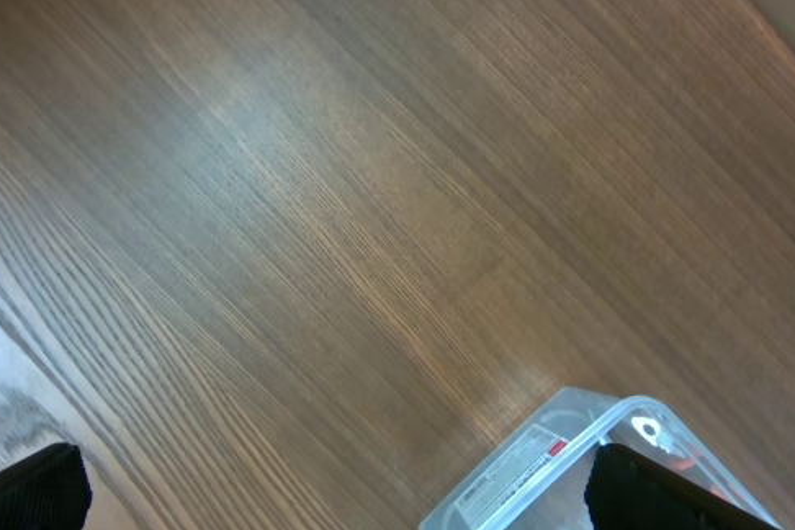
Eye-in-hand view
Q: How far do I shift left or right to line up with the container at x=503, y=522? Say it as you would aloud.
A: right by four inches
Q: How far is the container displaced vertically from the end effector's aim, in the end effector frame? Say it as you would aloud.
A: down by seven inches
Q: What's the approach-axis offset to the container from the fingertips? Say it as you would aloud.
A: five inches
